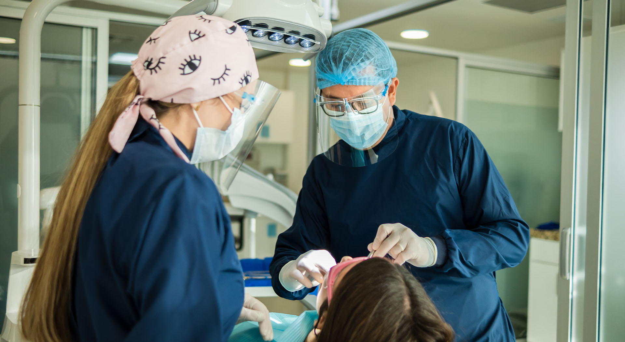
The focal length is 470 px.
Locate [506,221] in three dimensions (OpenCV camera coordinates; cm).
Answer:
(47, 12, 116)

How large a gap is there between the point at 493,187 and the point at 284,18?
2.10 feet

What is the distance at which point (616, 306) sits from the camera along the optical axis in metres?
1.55

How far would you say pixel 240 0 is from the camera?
1070 millimetres

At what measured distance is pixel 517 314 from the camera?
3510 millimetres

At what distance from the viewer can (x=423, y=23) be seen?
384 centimetres

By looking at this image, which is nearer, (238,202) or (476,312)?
(476,312)

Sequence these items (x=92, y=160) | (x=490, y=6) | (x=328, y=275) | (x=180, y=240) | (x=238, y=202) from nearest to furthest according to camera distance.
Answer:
(x=180, y=240), (x=92, y=160), (x=328, y=275), (x=238, y=202), (x=490, y=6)

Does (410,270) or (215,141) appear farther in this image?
(410,270)

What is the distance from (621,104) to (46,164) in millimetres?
2143

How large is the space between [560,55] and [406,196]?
3.73 m

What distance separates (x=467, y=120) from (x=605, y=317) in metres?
1.92

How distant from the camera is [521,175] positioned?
3.40m

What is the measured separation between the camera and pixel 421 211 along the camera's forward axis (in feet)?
3.98

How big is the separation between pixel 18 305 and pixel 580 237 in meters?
1.73

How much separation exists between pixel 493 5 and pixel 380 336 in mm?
3124

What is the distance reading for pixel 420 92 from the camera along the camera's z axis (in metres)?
5.26

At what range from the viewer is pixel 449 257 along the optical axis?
1.06 m

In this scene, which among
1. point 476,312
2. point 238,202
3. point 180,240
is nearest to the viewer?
point 180,240

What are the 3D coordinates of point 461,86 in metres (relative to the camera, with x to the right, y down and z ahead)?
(1.00, -0.57, 3.17)

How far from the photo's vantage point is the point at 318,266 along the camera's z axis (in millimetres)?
1063

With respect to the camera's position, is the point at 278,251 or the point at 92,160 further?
the point at 278,251

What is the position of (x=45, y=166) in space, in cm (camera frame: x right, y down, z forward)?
(-111, -2, 197)
